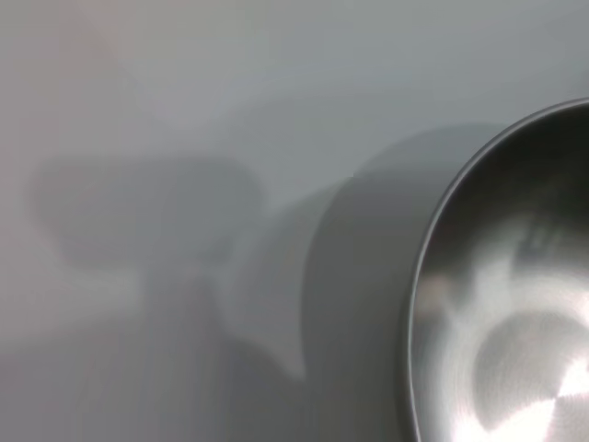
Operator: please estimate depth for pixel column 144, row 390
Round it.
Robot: 23 centimetres.
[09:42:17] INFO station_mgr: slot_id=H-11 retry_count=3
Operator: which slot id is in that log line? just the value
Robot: H-11
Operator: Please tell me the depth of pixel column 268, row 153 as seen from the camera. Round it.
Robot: 27 centimetres.
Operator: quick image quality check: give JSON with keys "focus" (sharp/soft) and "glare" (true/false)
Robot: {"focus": "soft", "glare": true}
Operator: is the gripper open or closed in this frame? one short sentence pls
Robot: No gripper fingers are visible, so I can't tell.
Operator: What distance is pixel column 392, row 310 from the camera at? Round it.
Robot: 26 centimetres.
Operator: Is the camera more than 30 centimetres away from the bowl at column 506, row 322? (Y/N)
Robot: N.
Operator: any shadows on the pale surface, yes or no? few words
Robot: Yes, several soft ones.
